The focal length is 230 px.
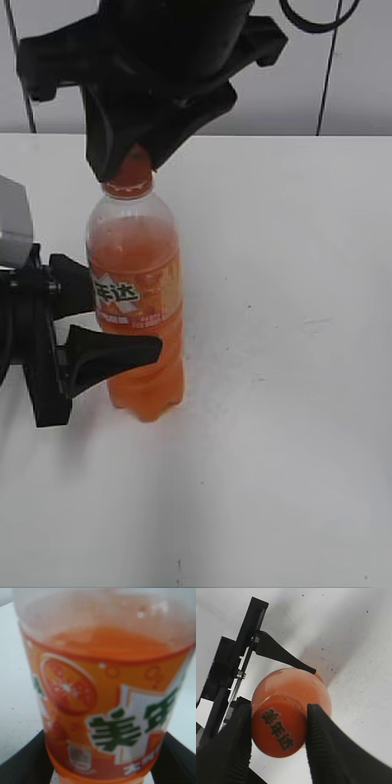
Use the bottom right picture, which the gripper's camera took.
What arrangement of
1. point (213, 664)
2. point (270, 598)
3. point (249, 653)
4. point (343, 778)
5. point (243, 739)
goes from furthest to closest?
point (270, 598) → point (249, 653) → point (213, 664) → point (243, 739) → point (343, 778)

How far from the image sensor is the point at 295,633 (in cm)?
35.0

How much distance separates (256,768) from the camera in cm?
37.8

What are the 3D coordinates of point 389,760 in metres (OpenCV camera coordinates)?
(0.140, 0.108, 0.352)

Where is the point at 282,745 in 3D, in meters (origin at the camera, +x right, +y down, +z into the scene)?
(-0.006, 0.030, 0.116)

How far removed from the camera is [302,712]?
0.116m

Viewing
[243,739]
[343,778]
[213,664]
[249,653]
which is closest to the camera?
[343,778]

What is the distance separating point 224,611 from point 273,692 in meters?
0.267

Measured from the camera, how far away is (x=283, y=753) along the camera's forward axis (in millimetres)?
117

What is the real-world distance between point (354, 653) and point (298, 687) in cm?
21.9

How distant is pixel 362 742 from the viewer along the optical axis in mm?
354

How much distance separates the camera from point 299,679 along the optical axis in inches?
6.23

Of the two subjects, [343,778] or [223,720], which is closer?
[343,778]

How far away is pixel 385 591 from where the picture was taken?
12.96 inches

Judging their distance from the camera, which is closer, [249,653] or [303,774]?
[249,653]

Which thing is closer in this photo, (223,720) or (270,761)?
(223,720)

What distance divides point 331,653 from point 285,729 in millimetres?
250

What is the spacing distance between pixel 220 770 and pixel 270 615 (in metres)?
0.315

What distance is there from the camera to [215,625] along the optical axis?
15.0 centimetres

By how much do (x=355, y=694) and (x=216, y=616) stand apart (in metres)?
0.252

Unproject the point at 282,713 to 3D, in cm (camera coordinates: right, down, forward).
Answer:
(-0.6, 1.4, 11.4)

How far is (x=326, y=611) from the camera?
34.1 cm

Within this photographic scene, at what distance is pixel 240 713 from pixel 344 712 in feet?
0.885
